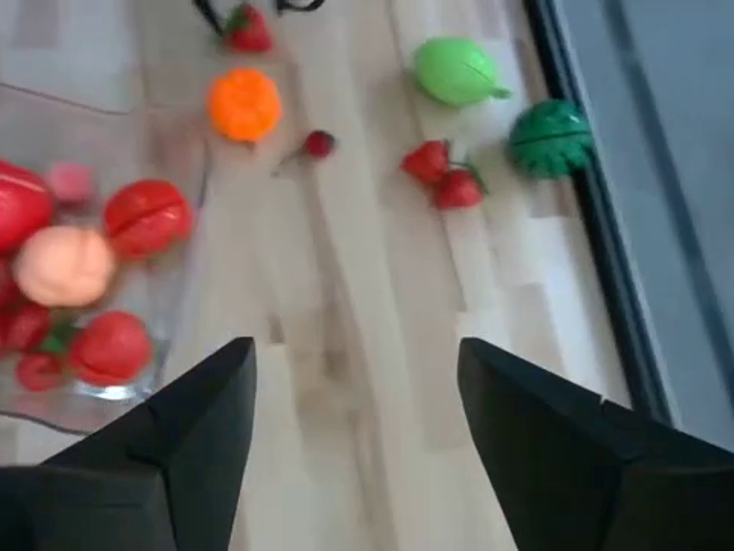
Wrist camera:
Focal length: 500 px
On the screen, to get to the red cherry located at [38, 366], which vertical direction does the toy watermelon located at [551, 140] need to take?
down
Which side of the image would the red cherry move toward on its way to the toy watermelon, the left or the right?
right
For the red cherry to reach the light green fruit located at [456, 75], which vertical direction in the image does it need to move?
up
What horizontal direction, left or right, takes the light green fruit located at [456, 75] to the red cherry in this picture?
left
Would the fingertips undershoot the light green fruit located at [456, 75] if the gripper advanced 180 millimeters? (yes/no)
yes
